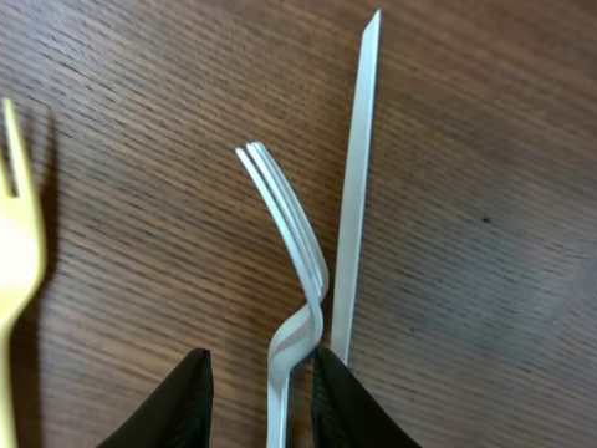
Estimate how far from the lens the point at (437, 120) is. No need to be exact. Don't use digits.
eleven centimetres
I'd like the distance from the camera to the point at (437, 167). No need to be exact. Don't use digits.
eleven centimetres
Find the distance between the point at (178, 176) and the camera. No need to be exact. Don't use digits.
ten centimetres
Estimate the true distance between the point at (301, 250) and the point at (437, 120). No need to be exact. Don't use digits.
five centimetres
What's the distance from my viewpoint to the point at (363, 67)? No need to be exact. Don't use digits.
eleven centimetres
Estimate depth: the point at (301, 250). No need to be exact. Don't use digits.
eleven centimetres
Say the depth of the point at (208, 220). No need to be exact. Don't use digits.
eleven centimetres
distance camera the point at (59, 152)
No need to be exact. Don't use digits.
ten centimetres
